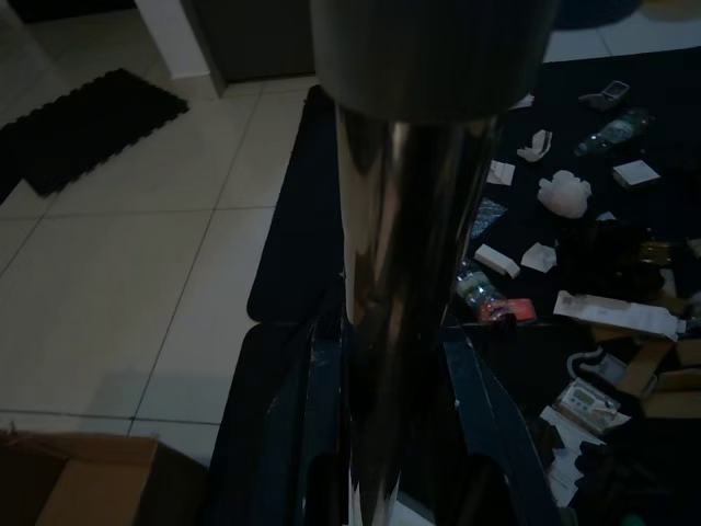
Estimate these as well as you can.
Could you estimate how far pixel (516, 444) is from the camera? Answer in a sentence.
Relative to the camera, pixel (516, 444) sits at a depth of 6 centimetres.
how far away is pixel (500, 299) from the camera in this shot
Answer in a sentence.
The distance from the camera to pixel (500, 299) comes out to 78 centimetres.
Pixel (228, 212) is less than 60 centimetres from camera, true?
No.
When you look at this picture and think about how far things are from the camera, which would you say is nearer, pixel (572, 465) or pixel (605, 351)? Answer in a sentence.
In this photo, of pixel (572, 465) and pixel (605, 351), the one closer to the camera is pixel (572, 465).
